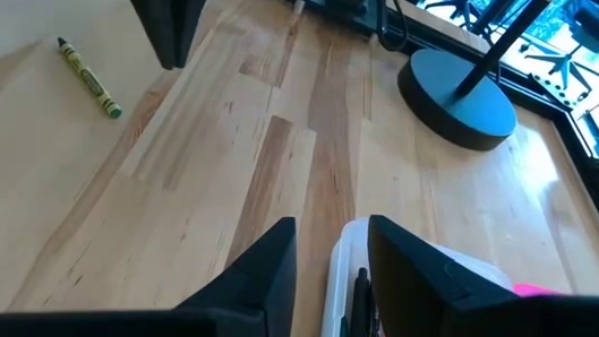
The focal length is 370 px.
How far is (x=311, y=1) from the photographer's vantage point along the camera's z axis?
0.458 metres

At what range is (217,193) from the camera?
0.260m

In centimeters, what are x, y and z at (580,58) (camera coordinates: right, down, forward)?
(230.7, -90.9, 303.9)

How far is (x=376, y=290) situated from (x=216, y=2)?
0.401 meters

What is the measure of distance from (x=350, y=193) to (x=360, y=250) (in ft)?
0.182

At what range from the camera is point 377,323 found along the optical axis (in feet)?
0.774

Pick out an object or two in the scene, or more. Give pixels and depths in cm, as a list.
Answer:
- crayon (87,78): 27.3 cm

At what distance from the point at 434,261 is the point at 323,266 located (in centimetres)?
19.0

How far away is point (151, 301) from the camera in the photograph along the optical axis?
0.202 metres

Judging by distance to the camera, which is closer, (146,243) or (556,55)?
(146,243)

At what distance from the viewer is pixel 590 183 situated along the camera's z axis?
1.526 ft

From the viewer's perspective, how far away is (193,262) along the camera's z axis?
8.80 inches

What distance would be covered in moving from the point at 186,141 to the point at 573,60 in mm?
3785

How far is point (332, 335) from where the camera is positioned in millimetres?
219

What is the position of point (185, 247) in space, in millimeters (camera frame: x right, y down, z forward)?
(-72, 49, 228)

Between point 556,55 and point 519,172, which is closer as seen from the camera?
point 519,172

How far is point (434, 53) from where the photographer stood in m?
0.480

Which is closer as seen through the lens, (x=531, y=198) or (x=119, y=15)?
(x=119, y=15)
